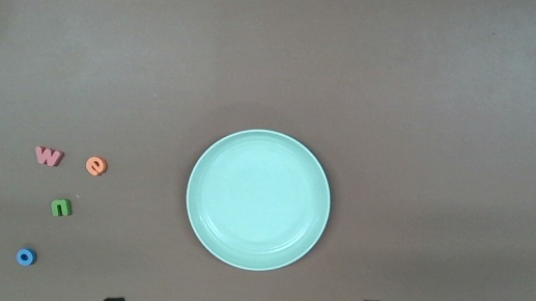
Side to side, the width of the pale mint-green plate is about 19.7 cm.
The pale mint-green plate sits 57.0 cm from the camera.
